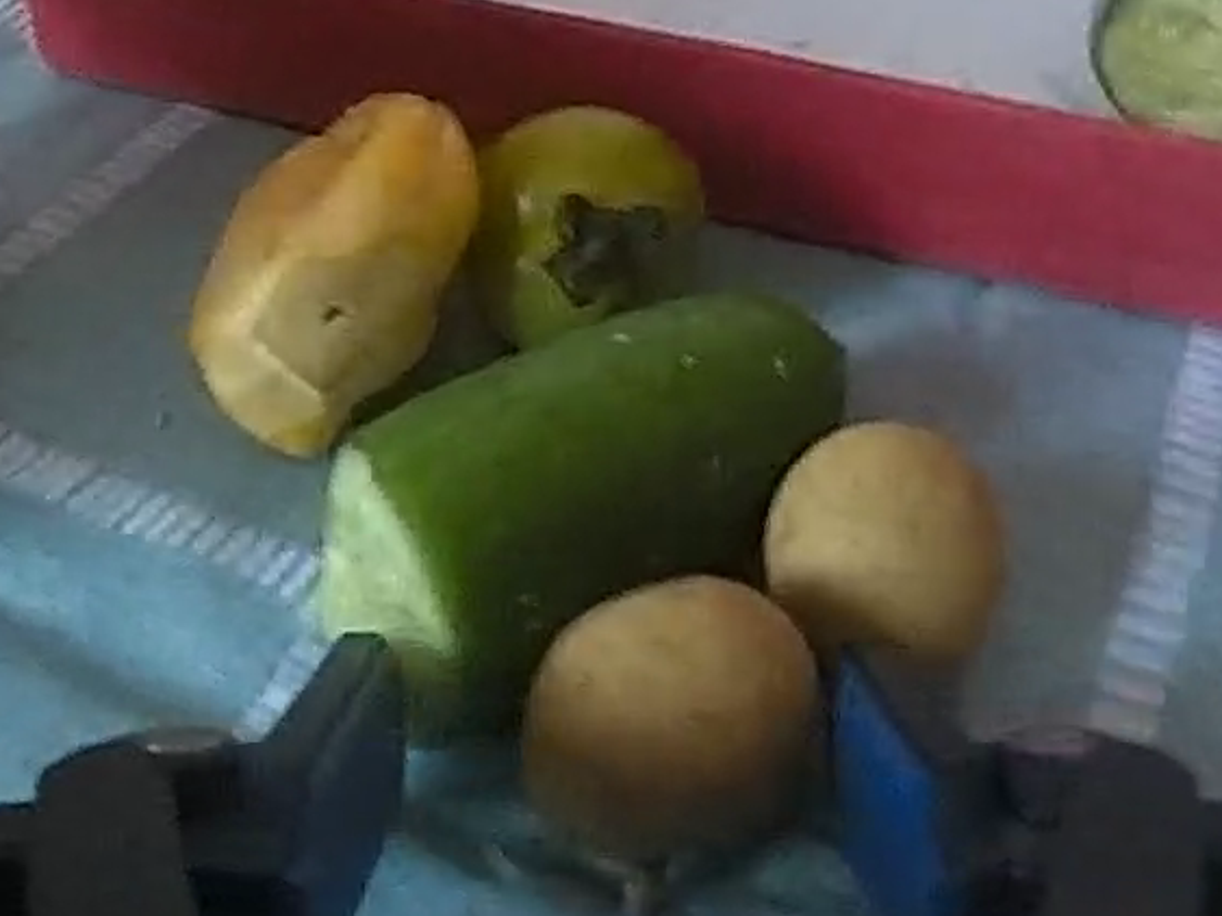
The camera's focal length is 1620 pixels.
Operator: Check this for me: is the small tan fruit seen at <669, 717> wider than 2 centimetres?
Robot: yep
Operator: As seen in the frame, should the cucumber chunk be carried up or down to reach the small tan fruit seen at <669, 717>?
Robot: down
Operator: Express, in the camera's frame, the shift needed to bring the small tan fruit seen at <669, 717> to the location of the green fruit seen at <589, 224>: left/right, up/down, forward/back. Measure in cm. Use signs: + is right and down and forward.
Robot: [-0.8, -4.7, +5.9]
